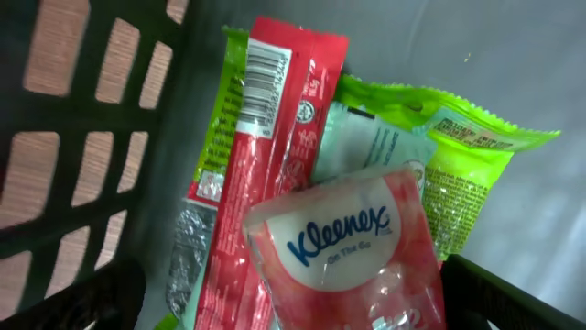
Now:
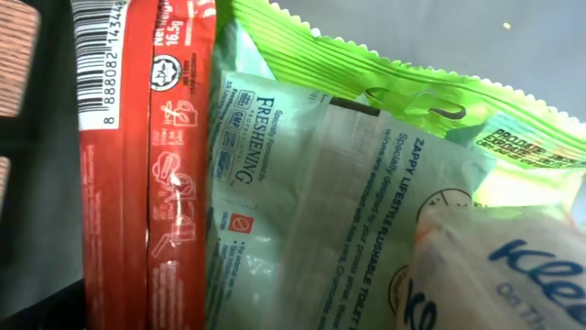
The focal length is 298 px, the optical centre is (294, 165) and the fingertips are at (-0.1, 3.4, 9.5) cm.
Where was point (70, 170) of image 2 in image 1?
[179, 129]
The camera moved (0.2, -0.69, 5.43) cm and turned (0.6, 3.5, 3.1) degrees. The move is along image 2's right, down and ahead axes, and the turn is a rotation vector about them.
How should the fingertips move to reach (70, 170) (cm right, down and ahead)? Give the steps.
In image 1: (179, 129)
Lens distortion: small
Without the rotation = (179, 129) rotated by (-0.6, -3.5, -3.1) degrees = (156, 138)
Disparity in x = 156 - 70 = 86 px
Pixels from centre = 156 - 294 = -138 px
Depth = (focal length × move right - pixels from centre × move ahead) / disparity = (298 × 0.2 - (-138) × 5.43) / 86 = (59.6 - (-749.34)) / 86 = 808.94 / 86 = 9.4 cm
Right of the camera = (x - centre x) × depth / focal length = (70 - 294) × 9.4 / 298 = -7.1 cm
Down from the camera = (y - centre y) × depth / focal length = (170 - 165) × 9.4 / 298 = 0.2 cm
Offset = (right, down, depth) - fingertips = (-7.1, 0.2, 9.4) - (-0.1, 3.4, 9.5) = (-7.0, -3.2, -0.1) cm
Between the fingers? no
